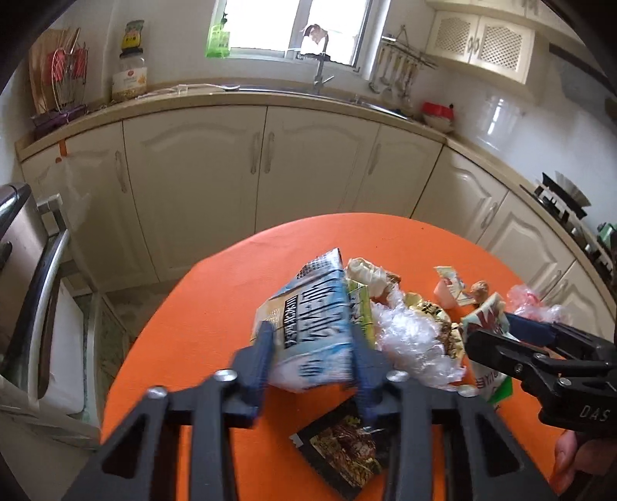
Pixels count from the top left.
From the viewpoint of this photo, the spot at pixel (216, 247) is 799 millimeters away.
Going straight from the spot at pixel (216, 247) to the spot at pixel (105, 214) covers 407 millimeters.
The distance from the camera to the spot at pixel (432, 116) is 1197 millimeters.
